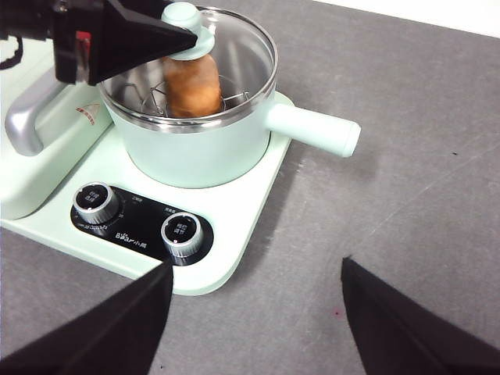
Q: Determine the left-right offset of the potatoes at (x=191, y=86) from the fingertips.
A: 0.056 m left
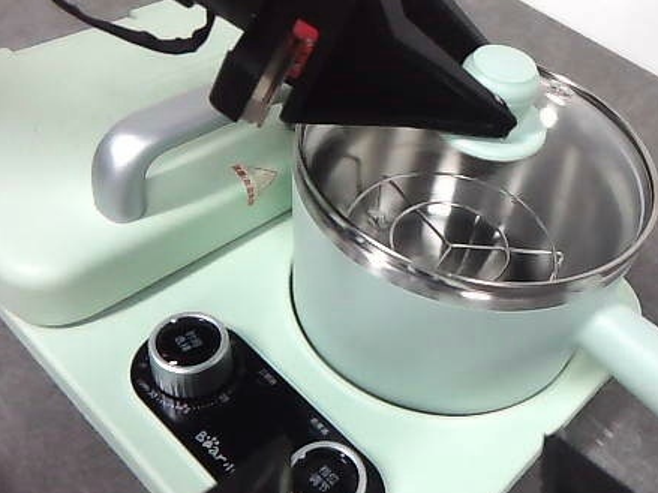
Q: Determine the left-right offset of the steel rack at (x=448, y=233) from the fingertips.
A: 0.017 m right
